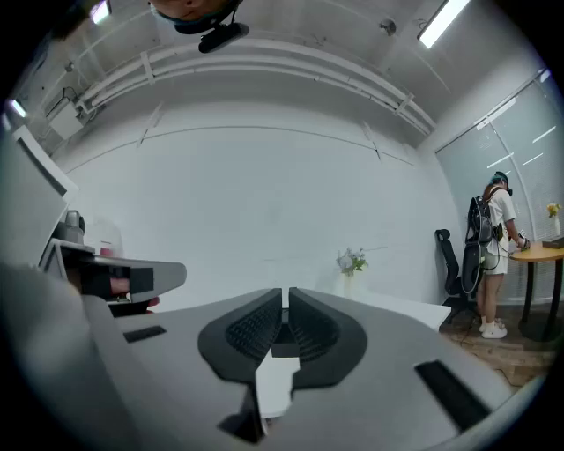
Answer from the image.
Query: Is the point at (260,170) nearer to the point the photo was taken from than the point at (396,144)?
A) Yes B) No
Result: A
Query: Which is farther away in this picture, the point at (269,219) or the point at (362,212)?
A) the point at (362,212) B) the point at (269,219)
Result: A
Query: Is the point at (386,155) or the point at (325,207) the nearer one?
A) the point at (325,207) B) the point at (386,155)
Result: A
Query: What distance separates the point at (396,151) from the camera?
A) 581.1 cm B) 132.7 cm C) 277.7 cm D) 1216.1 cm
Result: B
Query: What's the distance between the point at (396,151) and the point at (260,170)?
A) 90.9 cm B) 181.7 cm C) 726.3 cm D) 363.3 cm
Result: B
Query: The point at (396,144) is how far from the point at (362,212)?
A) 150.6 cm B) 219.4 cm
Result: A
